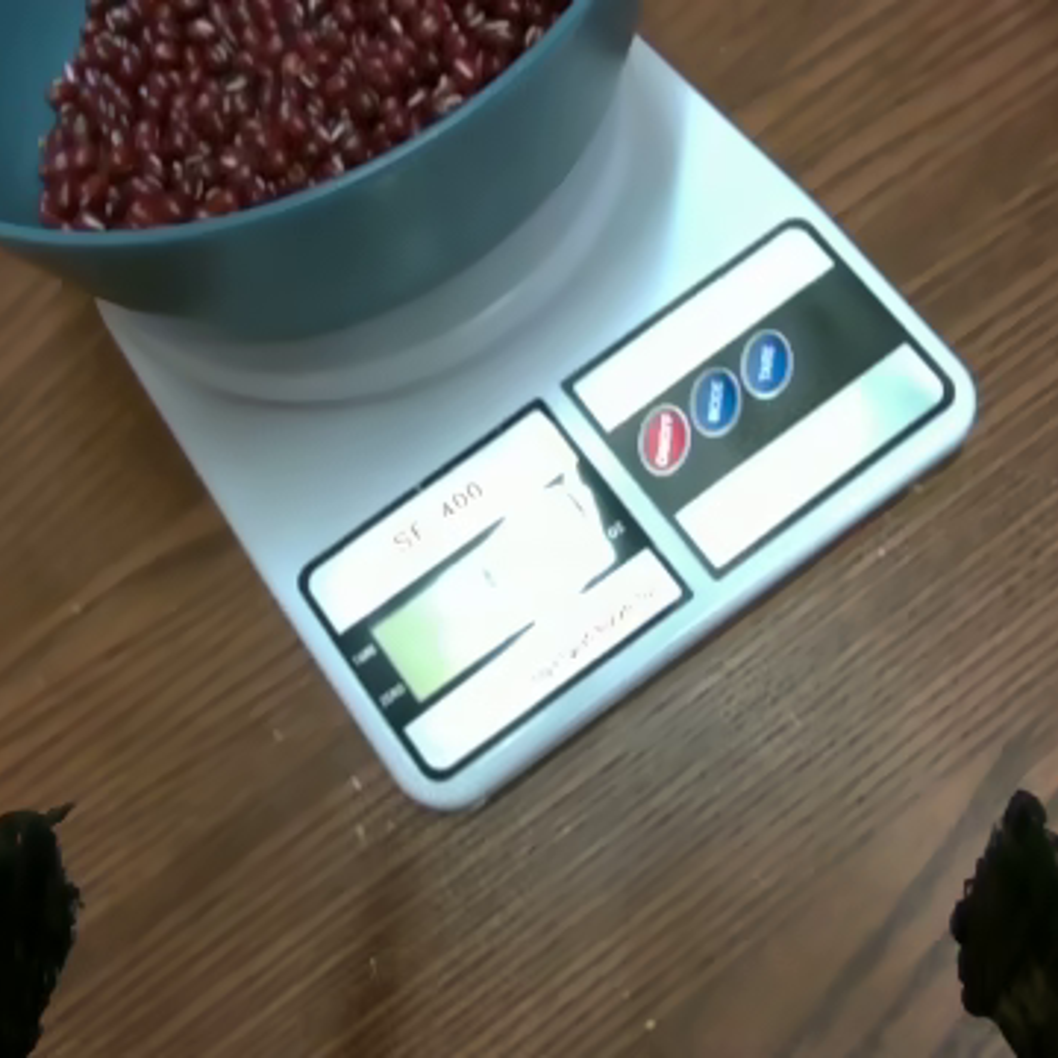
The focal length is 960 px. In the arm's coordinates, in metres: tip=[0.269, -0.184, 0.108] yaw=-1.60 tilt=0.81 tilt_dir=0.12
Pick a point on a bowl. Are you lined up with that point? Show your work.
Bowl: pixel (327, 251)
Going straight down, the gripper lands at: (615, 871)
Offset right in the picture ≈ -0.039 m
Offset up in the picture ≈ 0.096 m
Picture right, in the arm's axes = (cos(yaw), sin(yaw)) = (cos(-1.60), sin(-1.60)) = (-0.029, -1.000)
Picture up, in the arm's axes = (-sin(yaw), cos(yaw)) = (1.000, -0.029)
Move = offset right × picture right + offset up × picture up = -0.039 × (-0.029, -1.000) + 0.096 × (1.000, -0.029) = (0.097, 0.036) m
New position = tip + move = (0.269, -0.184) + (0.097, 0.036) = (0.366, -0.148) m
Distance to move = √(0.097² + 0.036²) = 0.103 m
Lined up (within 0.02 m)? 0.103 ≥ 0.02, so no
